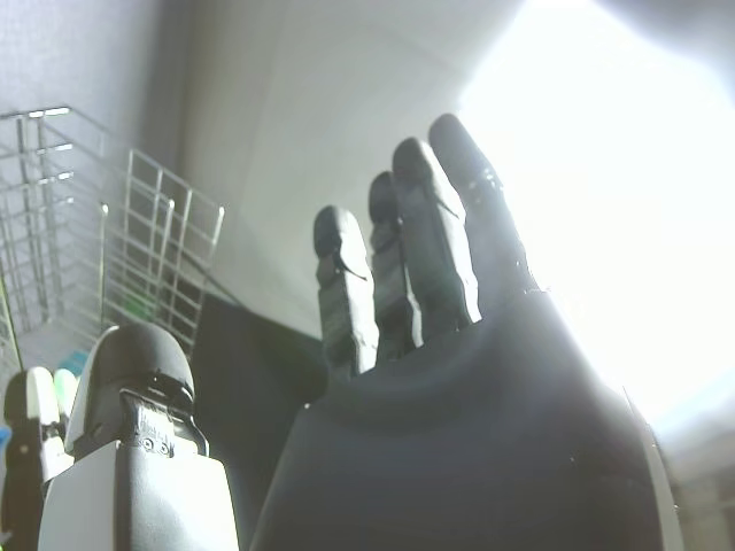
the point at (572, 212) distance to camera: 0.386 m.
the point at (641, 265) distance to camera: 0.403 m.
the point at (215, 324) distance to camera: 0.581 m.
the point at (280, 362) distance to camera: 0.598 m.
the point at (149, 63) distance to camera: 0.334 m.
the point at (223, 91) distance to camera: 0.390 m.
